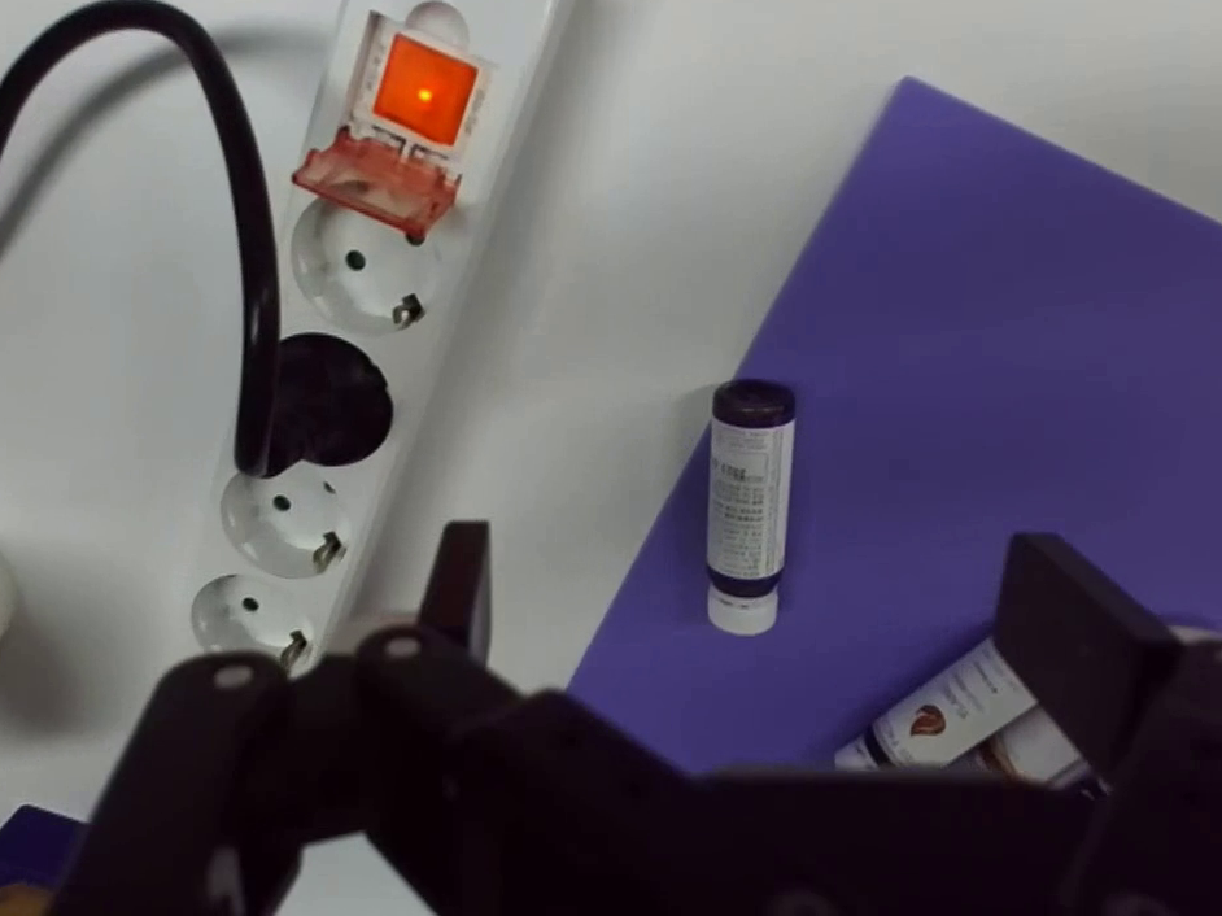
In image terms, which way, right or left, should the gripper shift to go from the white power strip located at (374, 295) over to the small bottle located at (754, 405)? right
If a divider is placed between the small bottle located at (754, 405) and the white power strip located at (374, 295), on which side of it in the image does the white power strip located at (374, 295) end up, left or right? left
